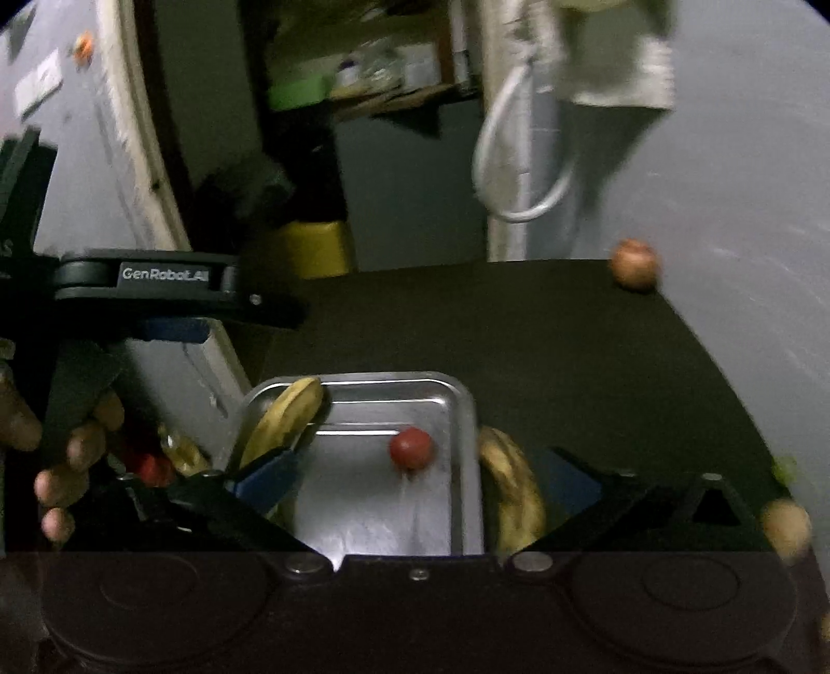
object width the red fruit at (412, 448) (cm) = 3
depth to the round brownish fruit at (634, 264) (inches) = 16
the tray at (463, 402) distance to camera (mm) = 310
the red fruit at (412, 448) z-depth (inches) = 11
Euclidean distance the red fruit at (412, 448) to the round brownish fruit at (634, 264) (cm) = 34
